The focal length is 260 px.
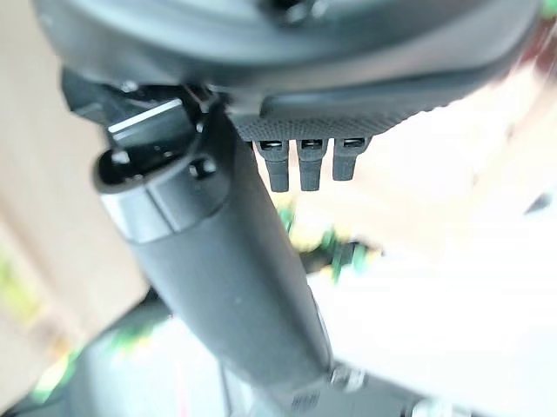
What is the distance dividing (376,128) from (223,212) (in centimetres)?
5.4

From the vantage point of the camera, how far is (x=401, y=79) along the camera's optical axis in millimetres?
54

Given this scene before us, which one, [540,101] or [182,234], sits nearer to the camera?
[182,234]

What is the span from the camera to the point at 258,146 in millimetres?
127

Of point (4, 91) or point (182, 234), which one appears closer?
point (182, 234)

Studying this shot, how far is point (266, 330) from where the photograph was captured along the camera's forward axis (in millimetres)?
79

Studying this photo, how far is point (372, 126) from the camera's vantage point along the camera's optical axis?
0.259ft

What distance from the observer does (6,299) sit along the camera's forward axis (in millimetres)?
148

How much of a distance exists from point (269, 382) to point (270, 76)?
0.09 metres

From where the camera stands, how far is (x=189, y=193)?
2.24 inches

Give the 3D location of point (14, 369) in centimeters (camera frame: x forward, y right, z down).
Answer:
(14.7, -15.1, 8.9)

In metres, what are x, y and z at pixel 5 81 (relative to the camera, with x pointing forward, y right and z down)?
(0.154, -0.163, -0.081)

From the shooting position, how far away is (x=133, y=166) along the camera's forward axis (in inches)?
2.25

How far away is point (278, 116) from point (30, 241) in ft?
0.59

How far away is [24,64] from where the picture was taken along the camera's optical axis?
6.30 inches

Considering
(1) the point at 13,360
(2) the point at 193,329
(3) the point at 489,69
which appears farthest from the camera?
(1) the point at 13,360

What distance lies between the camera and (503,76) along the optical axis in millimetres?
255

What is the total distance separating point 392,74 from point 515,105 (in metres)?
0.31

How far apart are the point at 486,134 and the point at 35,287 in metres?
0.42

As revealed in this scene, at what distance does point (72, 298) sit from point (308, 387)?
16.0 centimetres

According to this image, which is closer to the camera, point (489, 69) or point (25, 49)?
point (489, 69)

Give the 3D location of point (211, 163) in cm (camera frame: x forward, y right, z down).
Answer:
(5.8, -1.4, -1.1)

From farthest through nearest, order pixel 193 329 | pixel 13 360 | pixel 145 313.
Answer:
1. pixel 145 313
2. pixel 13 360
3. pixel 193 329
